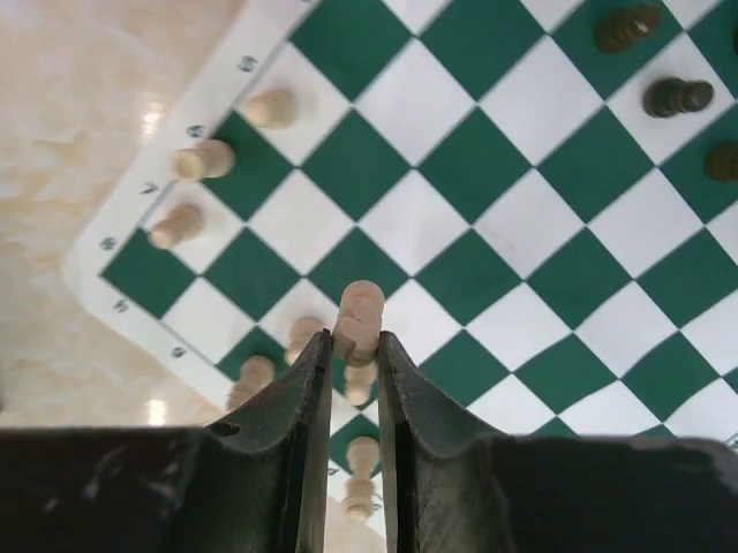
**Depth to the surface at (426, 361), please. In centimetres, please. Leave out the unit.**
23.3

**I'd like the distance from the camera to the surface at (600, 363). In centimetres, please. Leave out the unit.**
22.7

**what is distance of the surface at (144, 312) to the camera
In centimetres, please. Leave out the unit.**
23.4

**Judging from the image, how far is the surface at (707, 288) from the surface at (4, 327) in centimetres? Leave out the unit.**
36.2

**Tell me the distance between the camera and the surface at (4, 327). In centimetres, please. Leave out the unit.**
24.4

